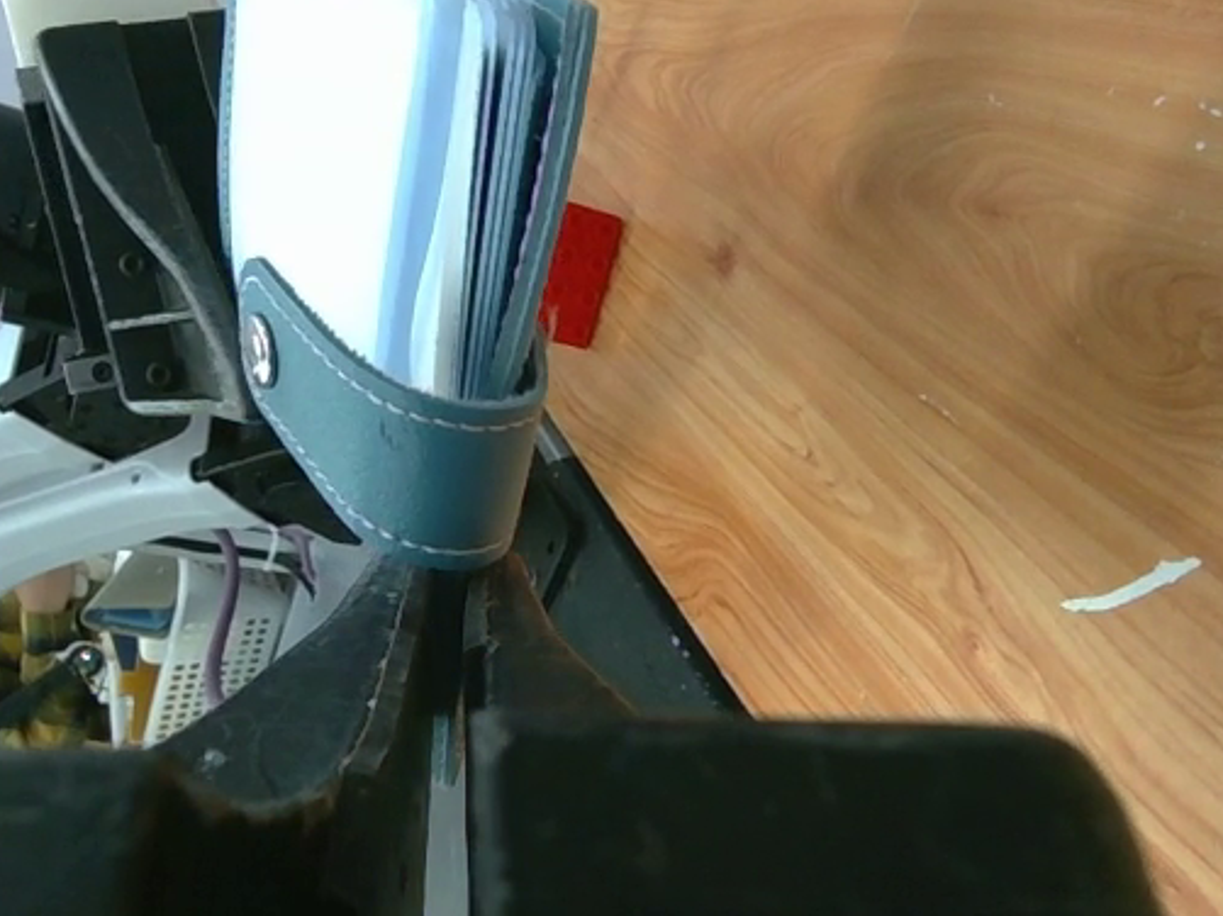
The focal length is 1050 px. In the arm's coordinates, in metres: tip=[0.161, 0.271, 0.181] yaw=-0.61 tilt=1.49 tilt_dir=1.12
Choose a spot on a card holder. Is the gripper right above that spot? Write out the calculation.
Card holder: at (412, 456)
Spot straight below the gripper: (1204, 692)
Offset right in the image ≈ 0.030 m, ignoring height (the point only appears left of the landing spot because of the viewpoint)
Offset up in the image ≈ -0.003 m
Image right, in the arm's axes = (cos(yaw), sin(yaw)) = (cos(-0.61), sin(-0.61)) = (0.820, -0.573)
Image up, in the arm's axes = (-sin(yaw), cos(yaw)) = (0.573, 0.820)
Move = offset right × image right + offset up × image up = 0.030 × (0.820, -0.573) + (-0.003) × (0.573, 0.820) = (0.023, -0.020) m
Goal = tip + move = (0.161, 0.271) + (0.023, -0.020) = (0.184, 0.251) m
Distance to move = √(0.023² + (-0.020)²) = 0.030 m
Lined up (within 0.02 m)? 0.030 ≥ 0.02, so no
